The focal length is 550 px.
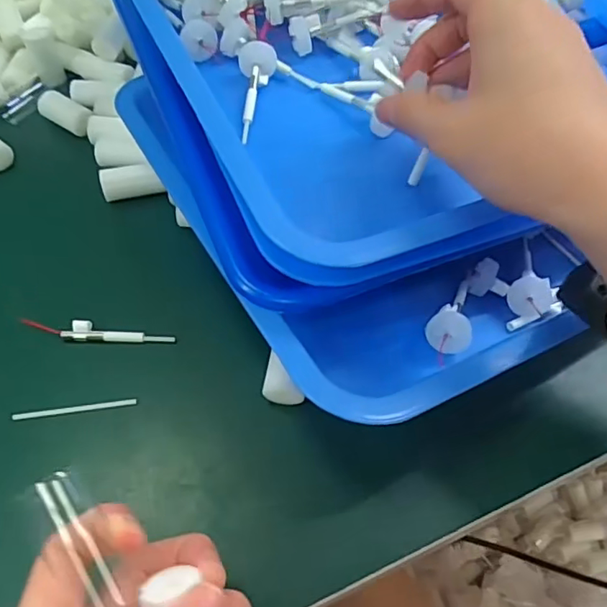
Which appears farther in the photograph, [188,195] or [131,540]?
[188,195]

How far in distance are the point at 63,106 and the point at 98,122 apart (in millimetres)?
40

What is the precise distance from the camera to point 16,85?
426mm

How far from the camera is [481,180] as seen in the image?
8.26 inches

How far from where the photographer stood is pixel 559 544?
0.565 meters

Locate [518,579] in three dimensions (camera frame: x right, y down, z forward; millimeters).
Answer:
(217, 279, 559)

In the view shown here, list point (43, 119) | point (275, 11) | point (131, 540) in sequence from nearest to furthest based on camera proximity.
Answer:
point (131, 540)
point (275, 11)
point (43, 119)

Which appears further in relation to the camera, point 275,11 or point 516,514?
point 516,514

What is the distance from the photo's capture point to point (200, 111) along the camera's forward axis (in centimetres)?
25.8

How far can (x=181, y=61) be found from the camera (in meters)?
0.278

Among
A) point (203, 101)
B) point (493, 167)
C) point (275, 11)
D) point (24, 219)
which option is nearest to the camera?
point (493, 167)

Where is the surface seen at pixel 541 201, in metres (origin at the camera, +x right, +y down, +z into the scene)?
(0.084, -0.036, 0.196)

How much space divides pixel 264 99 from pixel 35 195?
17.6cm

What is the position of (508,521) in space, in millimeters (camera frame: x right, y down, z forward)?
(224, 239, 605)

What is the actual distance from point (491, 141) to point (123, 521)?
7.28 inches

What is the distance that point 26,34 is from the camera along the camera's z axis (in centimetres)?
41.9

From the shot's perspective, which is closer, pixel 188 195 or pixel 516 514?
pixel 188 195

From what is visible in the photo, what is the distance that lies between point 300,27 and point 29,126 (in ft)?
0.726

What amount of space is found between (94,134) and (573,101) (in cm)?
31.1

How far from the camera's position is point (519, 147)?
19.5 centimetres

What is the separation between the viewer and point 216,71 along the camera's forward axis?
1.067ft

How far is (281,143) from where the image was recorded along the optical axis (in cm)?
28.9

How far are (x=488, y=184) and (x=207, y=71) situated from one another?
0.193 metres
